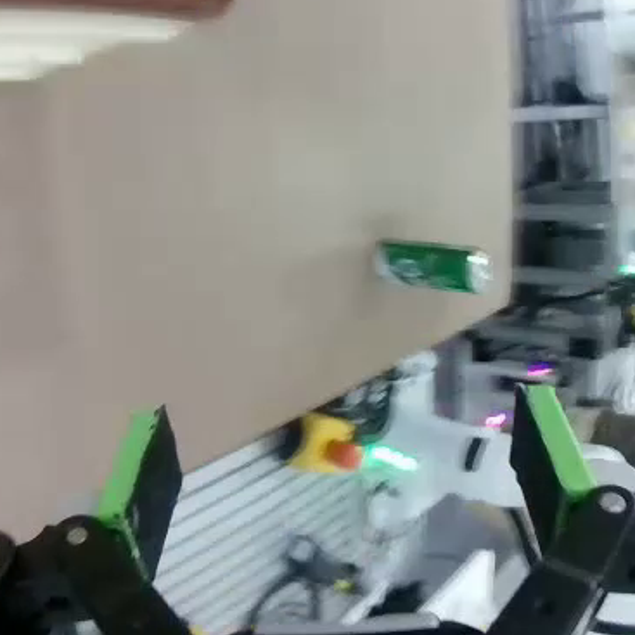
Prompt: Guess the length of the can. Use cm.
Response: Best guess, 14 cm.

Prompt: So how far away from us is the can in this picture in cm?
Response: The camera is 67 cm from the can.

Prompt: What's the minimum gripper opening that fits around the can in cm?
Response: Maybe 5 cm.

